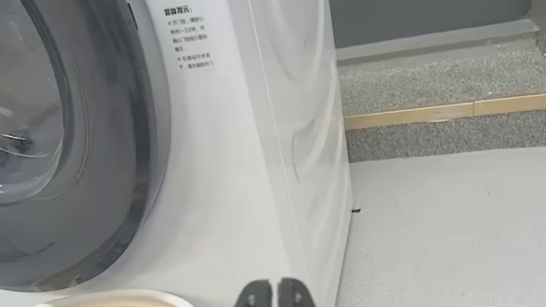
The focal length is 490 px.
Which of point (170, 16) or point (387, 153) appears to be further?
point (387, 153)

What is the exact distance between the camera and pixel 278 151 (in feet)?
1.573

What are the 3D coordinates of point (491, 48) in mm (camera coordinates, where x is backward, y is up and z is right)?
(-1251, 258, 539)

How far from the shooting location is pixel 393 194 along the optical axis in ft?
3.258

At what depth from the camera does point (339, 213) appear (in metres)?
0.782

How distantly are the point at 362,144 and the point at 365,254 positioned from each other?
32.8 centimetres

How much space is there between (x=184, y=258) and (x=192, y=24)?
245mm

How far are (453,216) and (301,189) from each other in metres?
0.452

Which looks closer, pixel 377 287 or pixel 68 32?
pixel 68 32

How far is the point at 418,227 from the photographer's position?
2.882ft

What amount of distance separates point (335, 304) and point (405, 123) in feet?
1.647

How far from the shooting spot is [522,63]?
1.134 metres

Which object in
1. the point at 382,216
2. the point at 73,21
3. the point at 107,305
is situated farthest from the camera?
the point at 382,216

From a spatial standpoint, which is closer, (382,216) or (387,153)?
(382,216)

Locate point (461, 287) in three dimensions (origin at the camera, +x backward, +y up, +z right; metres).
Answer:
(-0.718, -0.203, 0.284)

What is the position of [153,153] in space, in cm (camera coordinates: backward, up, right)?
(-41.2, -0.1, -10.1)

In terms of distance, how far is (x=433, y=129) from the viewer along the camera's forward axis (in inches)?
41.74

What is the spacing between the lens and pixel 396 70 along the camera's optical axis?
1.233 metres

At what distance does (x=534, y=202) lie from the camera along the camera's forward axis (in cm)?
87.4

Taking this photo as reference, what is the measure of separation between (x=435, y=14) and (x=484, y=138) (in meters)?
0.379

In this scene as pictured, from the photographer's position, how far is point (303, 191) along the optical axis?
564 mm

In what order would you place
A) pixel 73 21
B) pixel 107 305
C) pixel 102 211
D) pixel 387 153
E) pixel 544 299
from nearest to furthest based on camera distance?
pixel 73 21 < pixel 102 211 < pixel 107 305 < pixel 544 299 < pixel 387 153

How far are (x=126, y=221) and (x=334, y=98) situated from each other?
44.4cm
